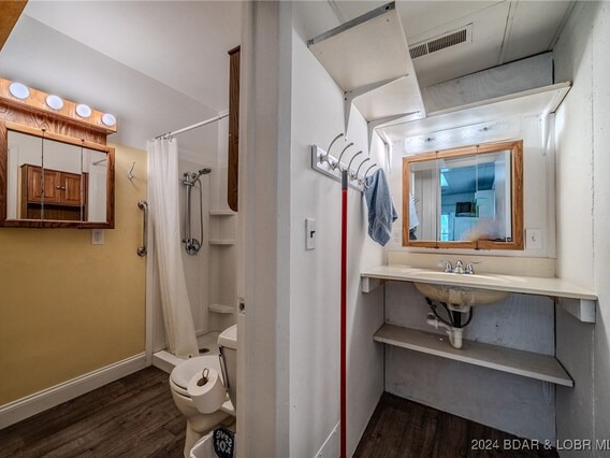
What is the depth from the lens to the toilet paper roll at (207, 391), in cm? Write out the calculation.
Opposite edges: (206, 367), (206, 414)
Physical span parallel to the image plane ≈ 21.7 cm
Apparent span = 414 − 367 = 47 px
Focal length ≈ 270 px
Distance = focal length × physical span ÷ apparent span = 270 × 21.7 ÷ 47 = 124.7 cm
